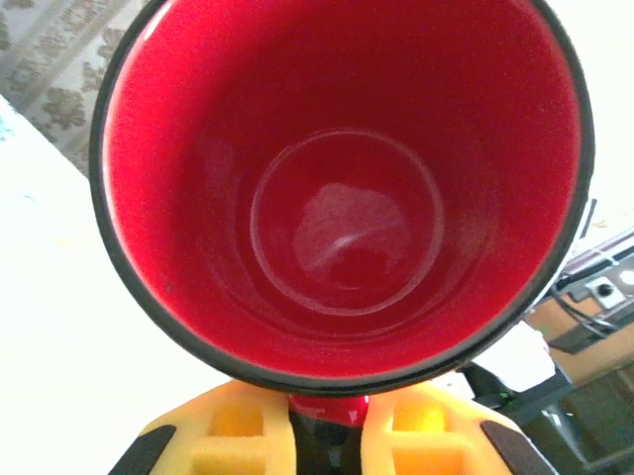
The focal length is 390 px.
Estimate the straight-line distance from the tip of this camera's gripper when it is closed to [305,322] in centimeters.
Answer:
2.6

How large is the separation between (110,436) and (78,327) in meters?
0.13

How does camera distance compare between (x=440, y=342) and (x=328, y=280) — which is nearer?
(x=440, y=342)

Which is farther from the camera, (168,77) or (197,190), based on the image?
(197,190)

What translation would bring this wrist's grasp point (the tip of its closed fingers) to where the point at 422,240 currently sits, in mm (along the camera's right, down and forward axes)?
(30, -33, 28)

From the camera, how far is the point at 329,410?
71 mm

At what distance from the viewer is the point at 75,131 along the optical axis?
0.63 m

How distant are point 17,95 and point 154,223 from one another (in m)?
0.73

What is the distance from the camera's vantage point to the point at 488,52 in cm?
7.9

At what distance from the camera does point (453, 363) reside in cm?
6.0

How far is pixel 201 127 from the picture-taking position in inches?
3.81

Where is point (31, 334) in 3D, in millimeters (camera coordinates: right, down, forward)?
(-297, 100, 392)

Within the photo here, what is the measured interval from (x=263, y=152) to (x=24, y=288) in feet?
1.40

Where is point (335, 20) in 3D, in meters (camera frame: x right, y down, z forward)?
(0.004, -0.051, 0.090)

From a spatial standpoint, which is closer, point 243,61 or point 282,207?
point 243,61

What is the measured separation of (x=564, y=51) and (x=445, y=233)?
0.194ft

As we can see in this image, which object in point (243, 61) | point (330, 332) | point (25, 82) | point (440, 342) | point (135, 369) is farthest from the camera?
point (25, 82)

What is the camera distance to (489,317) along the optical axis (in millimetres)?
63

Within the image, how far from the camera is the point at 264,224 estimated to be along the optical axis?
128 mm

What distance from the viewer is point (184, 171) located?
9.6cm

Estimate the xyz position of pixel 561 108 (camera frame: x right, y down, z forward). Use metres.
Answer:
(0.042, -0.023, 0.067)

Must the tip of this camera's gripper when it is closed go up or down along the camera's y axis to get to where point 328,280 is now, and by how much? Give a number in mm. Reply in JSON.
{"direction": "up", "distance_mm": 20}

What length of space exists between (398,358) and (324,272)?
6.3 centimetres

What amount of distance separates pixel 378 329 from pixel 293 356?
0.04 metres

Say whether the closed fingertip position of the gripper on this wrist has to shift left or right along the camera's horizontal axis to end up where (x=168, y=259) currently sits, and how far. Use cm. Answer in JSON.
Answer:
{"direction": "left", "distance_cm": 3.3}

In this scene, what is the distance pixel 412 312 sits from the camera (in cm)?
11.0

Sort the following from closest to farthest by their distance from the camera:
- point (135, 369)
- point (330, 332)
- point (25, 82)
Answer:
point (330, 332)
point (135, 369)
point (25, 82)
